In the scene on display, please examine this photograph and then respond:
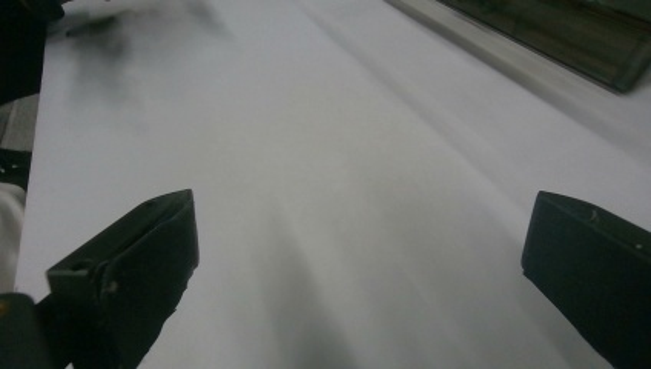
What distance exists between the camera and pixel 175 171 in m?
0.195

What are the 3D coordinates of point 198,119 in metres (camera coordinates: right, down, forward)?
(-0.084, -0.043, 0.222)

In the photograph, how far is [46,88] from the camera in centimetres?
26.8

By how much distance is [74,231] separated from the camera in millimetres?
176

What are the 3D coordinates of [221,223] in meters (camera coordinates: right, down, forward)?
(-0.052, 0.020, 0.169)

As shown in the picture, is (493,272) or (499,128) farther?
(499,128)

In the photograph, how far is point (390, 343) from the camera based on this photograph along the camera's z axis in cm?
12.7

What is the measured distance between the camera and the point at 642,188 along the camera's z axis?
15.5cm

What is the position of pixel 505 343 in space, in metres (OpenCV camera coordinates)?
(0.067, 0.059, 0.122)

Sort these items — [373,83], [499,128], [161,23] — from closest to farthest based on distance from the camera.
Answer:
[499,128], [373,83], [161,23]

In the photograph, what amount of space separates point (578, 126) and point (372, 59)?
13.5cm

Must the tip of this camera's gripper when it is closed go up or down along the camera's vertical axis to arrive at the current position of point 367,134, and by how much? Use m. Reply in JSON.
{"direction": "up", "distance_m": 0.036}

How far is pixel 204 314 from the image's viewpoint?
0.141 meters

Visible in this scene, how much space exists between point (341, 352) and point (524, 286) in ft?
0.255

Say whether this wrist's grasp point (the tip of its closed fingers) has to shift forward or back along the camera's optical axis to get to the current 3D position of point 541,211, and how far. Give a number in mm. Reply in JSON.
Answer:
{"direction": "back", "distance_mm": 31}

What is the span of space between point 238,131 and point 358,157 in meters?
0.079

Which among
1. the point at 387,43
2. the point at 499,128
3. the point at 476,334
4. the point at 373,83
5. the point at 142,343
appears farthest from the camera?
the point at 387,43

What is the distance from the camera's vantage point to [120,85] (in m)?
0.259

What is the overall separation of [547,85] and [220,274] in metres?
0.219

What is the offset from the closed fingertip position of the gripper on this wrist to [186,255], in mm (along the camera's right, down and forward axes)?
(-42, 11, -32)

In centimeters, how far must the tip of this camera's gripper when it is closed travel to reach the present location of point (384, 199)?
5.9

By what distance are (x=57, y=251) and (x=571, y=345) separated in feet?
0.763

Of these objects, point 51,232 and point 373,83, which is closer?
point 51,232

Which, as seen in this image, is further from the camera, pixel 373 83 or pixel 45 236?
pixel 373 83

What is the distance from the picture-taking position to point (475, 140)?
0.184 metres

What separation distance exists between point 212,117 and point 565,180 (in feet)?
0.677

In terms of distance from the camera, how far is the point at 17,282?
0.161 m
